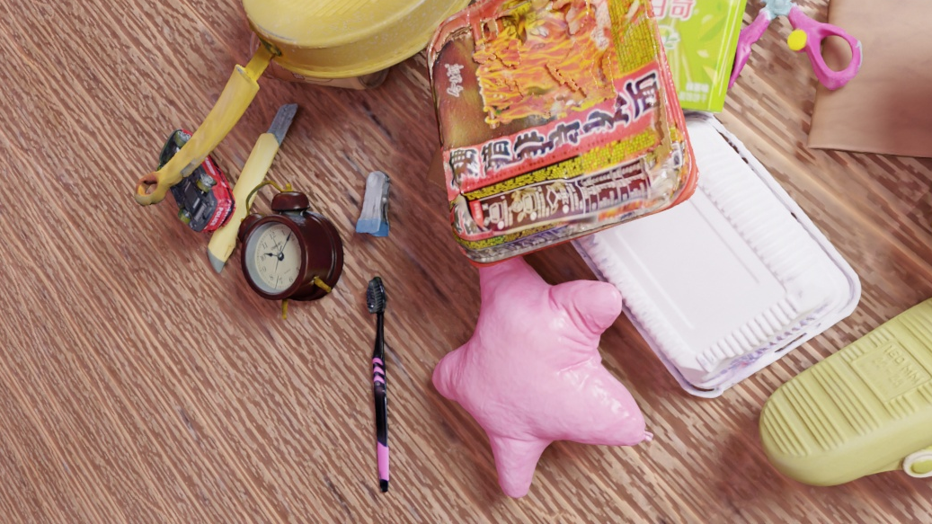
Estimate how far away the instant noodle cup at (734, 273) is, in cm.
55.8
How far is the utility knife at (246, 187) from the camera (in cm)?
78.4
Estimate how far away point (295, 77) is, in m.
0.686
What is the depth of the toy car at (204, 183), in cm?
80.1
